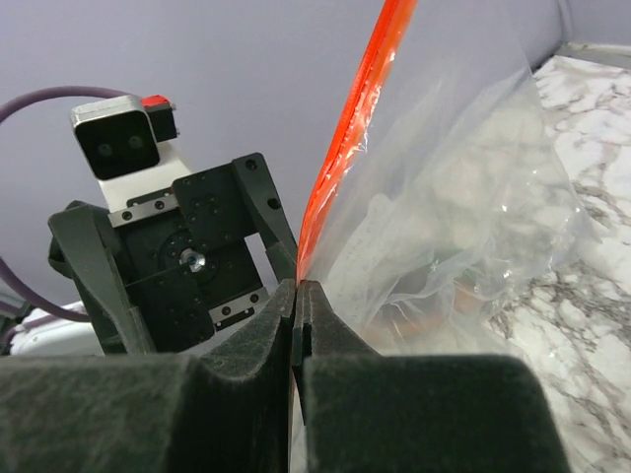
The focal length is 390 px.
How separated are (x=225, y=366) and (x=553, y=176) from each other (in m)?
0.615

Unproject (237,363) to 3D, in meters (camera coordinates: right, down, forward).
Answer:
(-0.015, 0.023, 0.072)

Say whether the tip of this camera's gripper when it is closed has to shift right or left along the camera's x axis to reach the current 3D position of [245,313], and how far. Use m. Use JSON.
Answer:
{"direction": "left", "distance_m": 0.037}

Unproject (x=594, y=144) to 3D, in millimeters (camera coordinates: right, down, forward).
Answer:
(405, -138, 561)

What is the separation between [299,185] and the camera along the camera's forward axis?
74.2 cm

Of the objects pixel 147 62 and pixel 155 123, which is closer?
pixel 155 123

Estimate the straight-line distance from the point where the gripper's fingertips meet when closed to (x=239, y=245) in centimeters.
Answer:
11.5

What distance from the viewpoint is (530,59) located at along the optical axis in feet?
2.391

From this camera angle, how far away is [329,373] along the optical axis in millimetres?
33

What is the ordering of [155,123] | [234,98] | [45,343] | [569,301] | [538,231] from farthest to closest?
1. [234,98]
2. [538,231]
3. [569,301]
4. [45,343]
5. [155,123]

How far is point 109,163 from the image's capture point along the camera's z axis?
238mm

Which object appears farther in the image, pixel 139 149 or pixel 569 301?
pixel 569 301

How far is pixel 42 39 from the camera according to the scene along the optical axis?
499 mm

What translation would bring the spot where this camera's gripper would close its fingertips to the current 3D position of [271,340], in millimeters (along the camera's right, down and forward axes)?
(-3, 4, -63)

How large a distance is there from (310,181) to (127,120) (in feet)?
1.721

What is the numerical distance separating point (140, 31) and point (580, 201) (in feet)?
2.126

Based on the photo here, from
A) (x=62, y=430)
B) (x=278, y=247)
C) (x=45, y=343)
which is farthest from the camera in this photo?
(x=45, y=343)

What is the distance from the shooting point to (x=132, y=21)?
1.697 feet

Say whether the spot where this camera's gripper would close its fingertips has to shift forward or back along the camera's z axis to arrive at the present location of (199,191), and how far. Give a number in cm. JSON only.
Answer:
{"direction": "forward", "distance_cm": 9.4}

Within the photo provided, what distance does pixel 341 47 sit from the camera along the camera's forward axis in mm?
622

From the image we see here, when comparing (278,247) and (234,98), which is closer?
(278,247)

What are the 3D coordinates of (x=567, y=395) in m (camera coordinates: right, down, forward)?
(0.275, 0.173, 0.422)

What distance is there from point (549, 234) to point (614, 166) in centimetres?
13.3

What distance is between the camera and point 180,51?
1.826 ft

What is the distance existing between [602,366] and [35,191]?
0.791m

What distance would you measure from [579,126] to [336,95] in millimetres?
385

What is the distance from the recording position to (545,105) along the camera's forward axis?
655 mm
